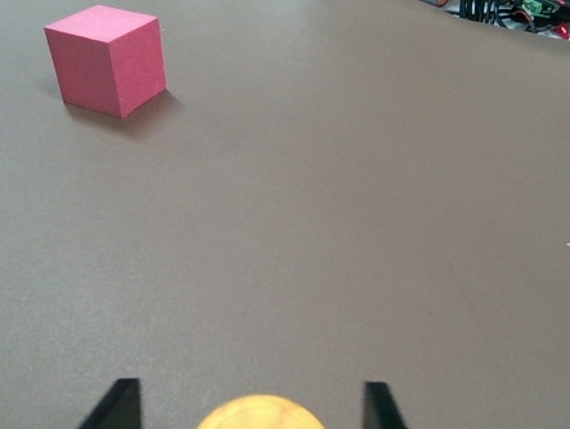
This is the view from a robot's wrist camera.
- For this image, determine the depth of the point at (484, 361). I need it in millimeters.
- 228mm
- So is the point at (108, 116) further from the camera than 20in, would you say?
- No
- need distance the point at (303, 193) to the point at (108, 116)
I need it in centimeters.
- 17.1cm
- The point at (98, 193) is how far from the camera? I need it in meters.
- 0.311m
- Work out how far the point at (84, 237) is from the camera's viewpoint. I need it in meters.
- 0.280m
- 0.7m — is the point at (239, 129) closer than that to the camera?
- Yes
